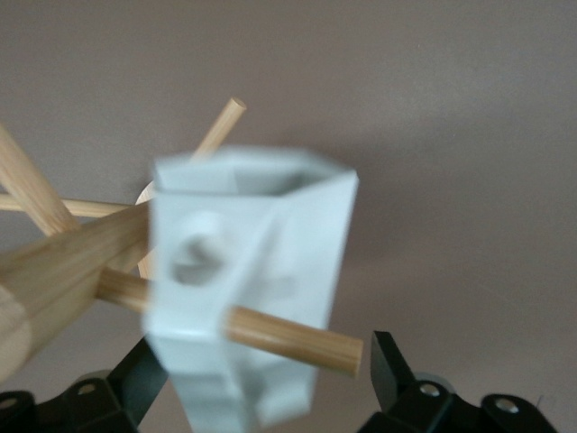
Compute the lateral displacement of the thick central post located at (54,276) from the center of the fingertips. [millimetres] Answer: About 48 millimetres to the left.
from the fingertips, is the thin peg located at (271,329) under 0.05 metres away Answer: no
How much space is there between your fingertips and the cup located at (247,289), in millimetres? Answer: 68 millimetres from the fingertips.
